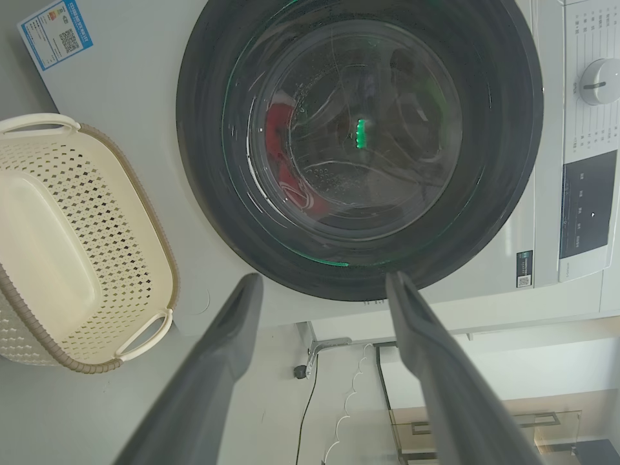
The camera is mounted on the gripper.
Prompt: What's the camera's distance to the door at (506, 128), in cm?
Response: About 39.4 cm.

Prompt: Taking depth into account, what's the distance between pixel (288, 20) and the door at (506, 128), in cm?
Response: About 30.7 cm.

Prompt: Please report the distance between the lens and pixel (165, 304). I need it in cm.
Response: About 50.9 cm.

Prompt: What's the depth to pixel (276, 130), in cm?
Response: About 51.2 cm.

